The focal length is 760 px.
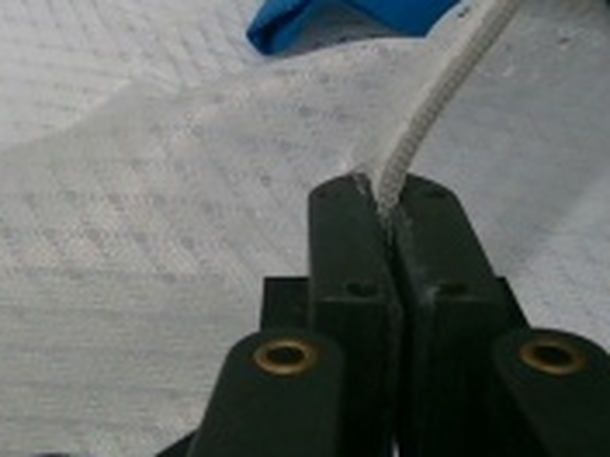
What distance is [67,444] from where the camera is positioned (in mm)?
137

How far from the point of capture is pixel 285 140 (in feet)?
0.533

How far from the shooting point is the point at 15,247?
155 millimetres

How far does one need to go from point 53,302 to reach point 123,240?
0.018 meters

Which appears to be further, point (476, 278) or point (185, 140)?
point (185, 140)

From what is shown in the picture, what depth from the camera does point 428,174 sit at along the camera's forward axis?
16.1 cm

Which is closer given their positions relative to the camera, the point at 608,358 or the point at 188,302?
the point at 608,358

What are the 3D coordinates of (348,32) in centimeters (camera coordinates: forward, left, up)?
(17.8, -1.0, 4.7)

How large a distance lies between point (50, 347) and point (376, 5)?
9.7 cm

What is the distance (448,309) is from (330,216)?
0.024 m

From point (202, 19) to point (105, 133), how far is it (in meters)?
0.039

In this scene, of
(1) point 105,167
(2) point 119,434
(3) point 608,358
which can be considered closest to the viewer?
(3) point 608,358

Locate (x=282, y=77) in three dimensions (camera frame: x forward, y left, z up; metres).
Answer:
(0.165, 0.005, 0.033)

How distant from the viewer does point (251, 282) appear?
150mm

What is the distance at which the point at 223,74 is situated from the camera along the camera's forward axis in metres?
0.174

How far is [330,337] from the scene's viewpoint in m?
0.078

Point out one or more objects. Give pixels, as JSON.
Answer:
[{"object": "white drawstring", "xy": [448, 81]}]

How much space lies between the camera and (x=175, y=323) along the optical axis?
0.484ft
